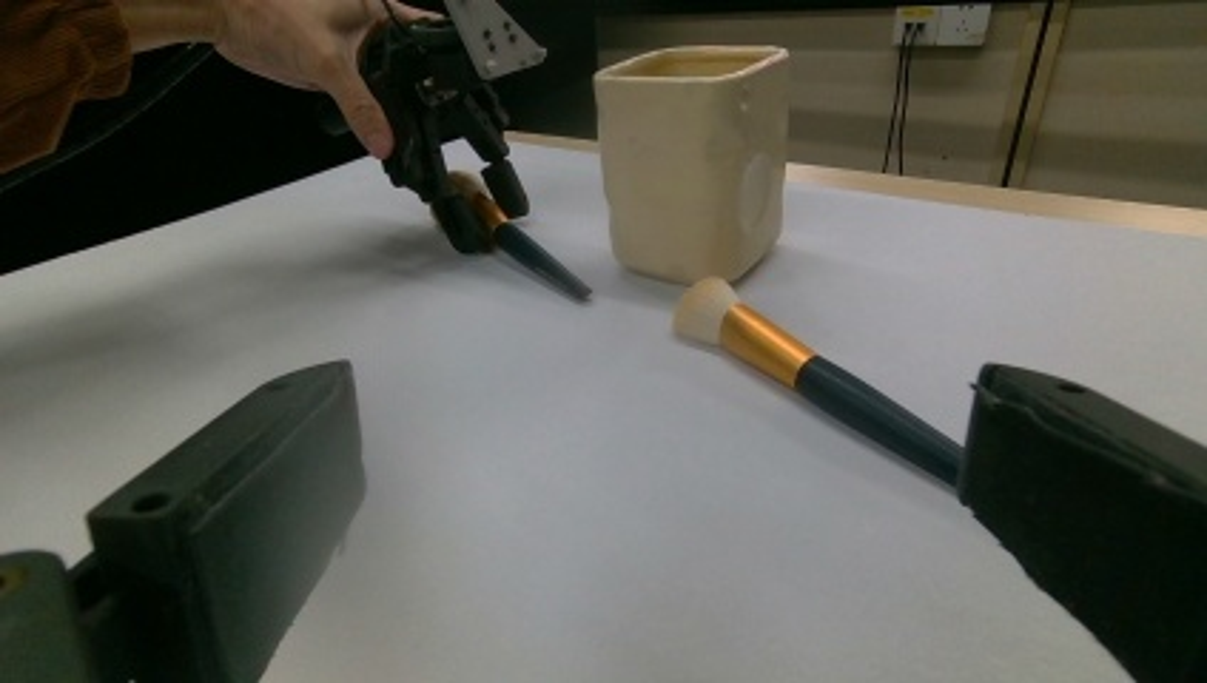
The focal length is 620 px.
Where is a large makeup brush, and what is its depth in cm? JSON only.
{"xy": [718, 320], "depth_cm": 27.8}
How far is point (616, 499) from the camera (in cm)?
21.7
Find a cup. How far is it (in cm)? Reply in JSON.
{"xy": [690, 101], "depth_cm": 27.7}
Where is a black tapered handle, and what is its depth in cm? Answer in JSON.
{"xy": [832, 388], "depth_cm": 23.4}
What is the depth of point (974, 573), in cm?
17.8
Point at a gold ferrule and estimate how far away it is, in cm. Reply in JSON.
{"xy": [755, 340], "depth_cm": 26.3}
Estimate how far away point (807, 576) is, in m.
0.183
